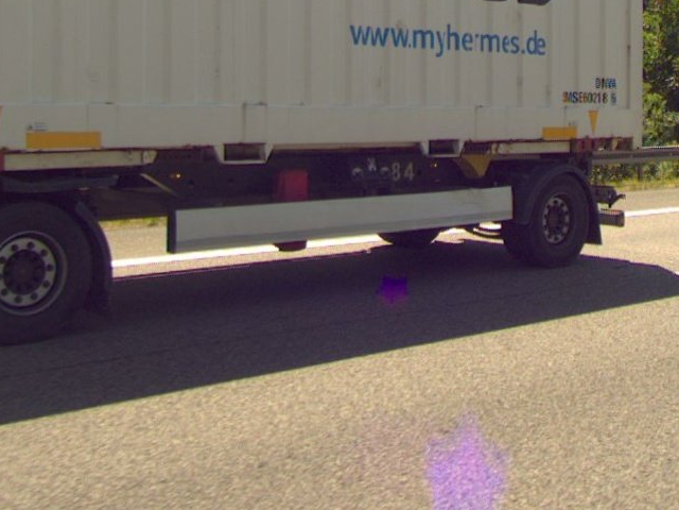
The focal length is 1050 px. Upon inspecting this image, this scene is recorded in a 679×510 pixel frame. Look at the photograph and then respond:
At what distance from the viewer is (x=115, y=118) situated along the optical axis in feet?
23.0

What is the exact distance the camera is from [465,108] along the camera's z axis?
29.3ft

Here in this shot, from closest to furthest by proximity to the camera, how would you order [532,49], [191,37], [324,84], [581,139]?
[191,37], [324,84], [532,49], [581,139]

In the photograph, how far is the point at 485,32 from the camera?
908 cm

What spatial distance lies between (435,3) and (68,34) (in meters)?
3.24

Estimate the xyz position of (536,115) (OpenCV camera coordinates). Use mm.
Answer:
(1806, -1228, 9533)

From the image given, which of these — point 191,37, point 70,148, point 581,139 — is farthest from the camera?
point 581,139

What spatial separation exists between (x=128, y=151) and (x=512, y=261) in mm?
4295

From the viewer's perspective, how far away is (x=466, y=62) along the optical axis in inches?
350

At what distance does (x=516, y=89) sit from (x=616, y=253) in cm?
228

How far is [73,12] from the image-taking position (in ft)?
22.3

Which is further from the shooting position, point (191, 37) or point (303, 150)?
point (303, 150)

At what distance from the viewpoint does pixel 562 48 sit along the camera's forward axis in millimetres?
9686

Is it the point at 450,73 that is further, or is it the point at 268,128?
the point at 450,73

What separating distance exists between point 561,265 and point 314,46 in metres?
3.39

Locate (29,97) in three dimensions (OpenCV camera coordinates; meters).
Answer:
(-1.95, -0.96, 6.64)

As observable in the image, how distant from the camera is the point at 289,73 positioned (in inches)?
308

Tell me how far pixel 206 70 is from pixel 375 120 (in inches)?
61.7

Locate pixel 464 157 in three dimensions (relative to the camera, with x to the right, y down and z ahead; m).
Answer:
(1.17, -0.88, 9.87)

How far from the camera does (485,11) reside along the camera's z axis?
9.05 m

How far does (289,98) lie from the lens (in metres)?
7.85

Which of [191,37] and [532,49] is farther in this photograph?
[532,49]

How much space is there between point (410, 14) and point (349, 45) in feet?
2.20
